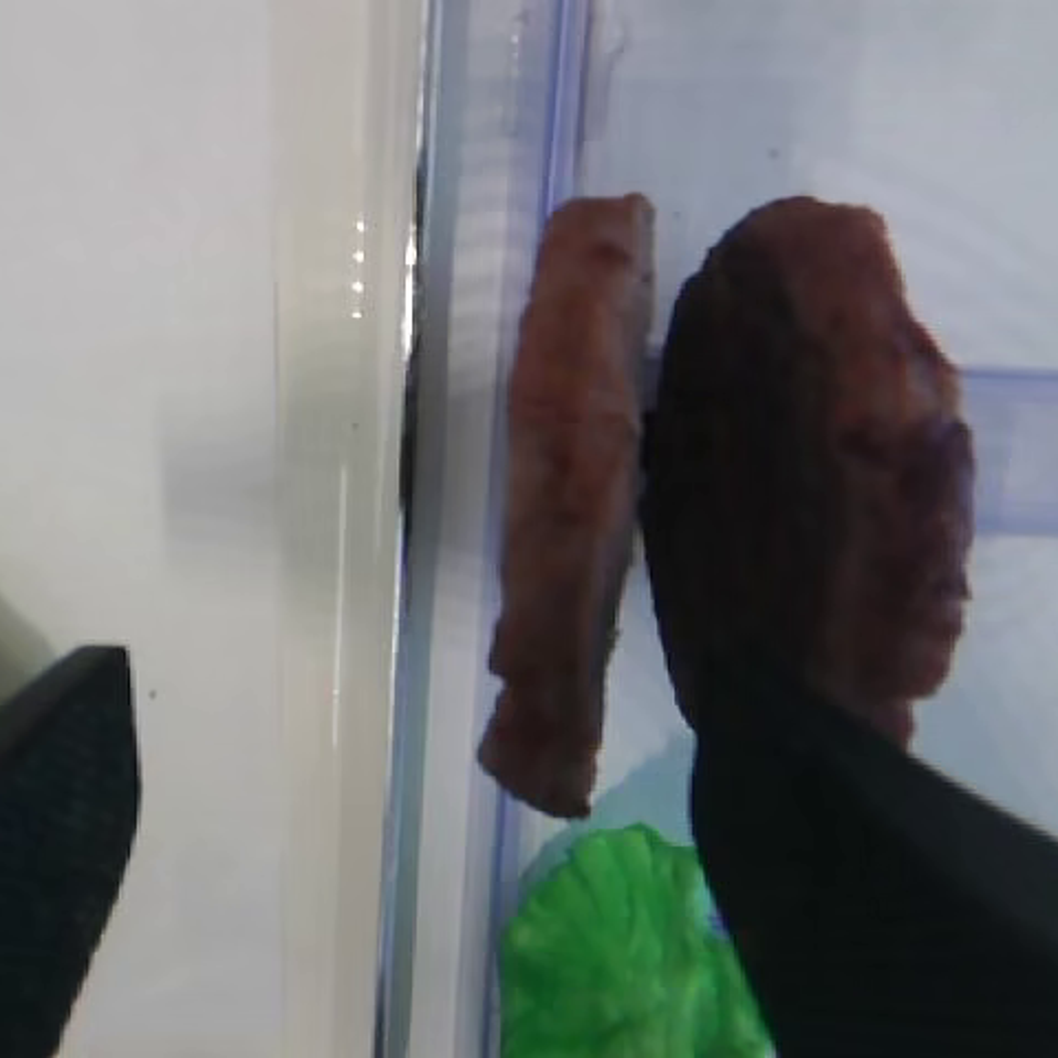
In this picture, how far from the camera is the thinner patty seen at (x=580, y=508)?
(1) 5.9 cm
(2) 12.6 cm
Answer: (2)
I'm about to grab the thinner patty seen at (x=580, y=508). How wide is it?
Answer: 1.5 cm
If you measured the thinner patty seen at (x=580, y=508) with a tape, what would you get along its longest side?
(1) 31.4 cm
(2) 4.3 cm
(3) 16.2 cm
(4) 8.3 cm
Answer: (4)
